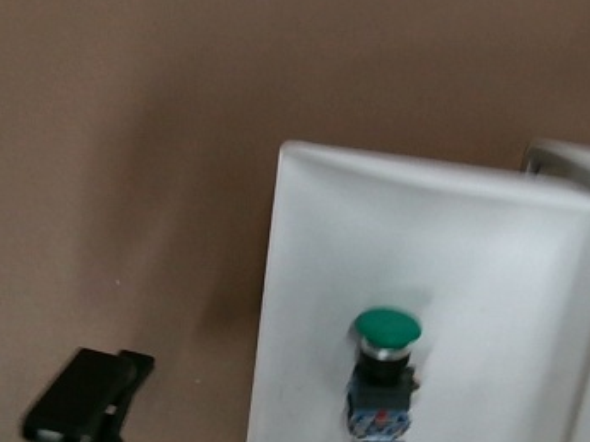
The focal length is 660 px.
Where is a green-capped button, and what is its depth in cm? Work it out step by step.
Pixel: (389, 328)
Opposite edges: (355, 328), (420, 328)
Size in pixels = 420 - 355 = 65 px
Real size ≈ 4.0 cm
Depth = focal length * real size / size in pixels = 660 * 4.0 / 65 = 40.6 cm
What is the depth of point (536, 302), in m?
0.43
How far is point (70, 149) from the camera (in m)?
0.43
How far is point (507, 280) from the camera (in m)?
0.42
